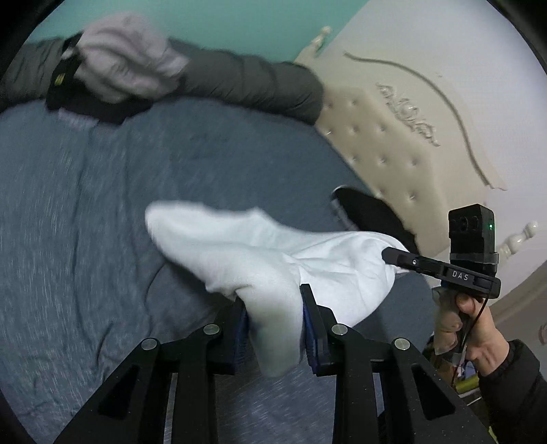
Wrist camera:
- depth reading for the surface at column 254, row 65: 26 inches
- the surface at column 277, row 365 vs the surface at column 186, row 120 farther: the surface at column 186, row 120
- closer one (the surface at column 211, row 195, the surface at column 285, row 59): the surface at column 211, row 195
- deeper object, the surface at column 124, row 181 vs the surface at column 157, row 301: the surface at column 124, row 181
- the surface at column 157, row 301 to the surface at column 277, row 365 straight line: 10 inches
